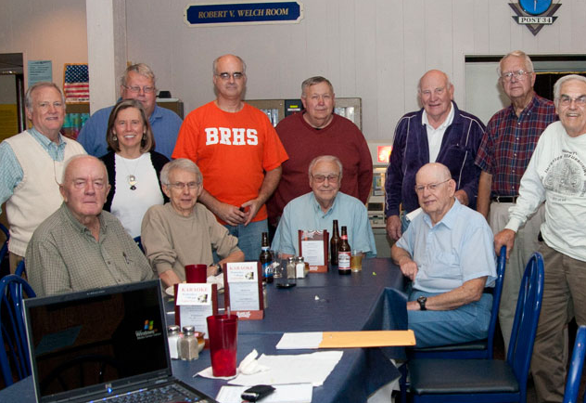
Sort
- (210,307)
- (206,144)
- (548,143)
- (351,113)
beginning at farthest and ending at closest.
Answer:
(351,113), (206,144), (548,143), (210,307)

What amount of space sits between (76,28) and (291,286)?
5.18 m

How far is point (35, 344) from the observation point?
1552 millimetres

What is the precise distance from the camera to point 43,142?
3.45 meters

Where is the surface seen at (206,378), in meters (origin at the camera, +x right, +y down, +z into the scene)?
(-0.23, 0.47, 1.84)

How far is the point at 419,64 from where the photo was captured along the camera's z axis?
22.5 feet

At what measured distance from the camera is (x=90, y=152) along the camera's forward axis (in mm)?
4183

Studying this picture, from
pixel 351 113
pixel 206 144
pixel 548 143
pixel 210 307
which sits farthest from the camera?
pixel 351 113

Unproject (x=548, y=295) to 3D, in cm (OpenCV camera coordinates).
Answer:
(126, 46, 340)

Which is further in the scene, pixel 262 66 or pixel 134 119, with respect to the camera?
pixel 262 66

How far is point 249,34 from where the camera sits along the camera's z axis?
6.99 metres

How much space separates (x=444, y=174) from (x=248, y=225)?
4.41 ft

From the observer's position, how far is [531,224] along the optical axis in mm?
3993

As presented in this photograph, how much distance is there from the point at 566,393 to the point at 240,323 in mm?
1137

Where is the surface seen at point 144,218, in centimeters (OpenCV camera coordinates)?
(-73, 8, 344)

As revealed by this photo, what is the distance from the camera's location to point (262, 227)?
4.28 meters

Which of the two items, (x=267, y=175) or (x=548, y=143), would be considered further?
(x=267, y=175)

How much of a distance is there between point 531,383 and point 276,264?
1.80 metres

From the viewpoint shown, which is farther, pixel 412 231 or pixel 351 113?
pixel 351 113

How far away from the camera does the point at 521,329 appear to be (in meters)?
2.71

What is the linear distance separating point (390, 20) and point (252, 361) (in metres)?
5.55

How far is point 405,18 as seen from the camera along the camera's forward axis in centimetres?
683

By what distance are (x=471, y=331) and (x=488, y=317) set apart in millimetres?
124
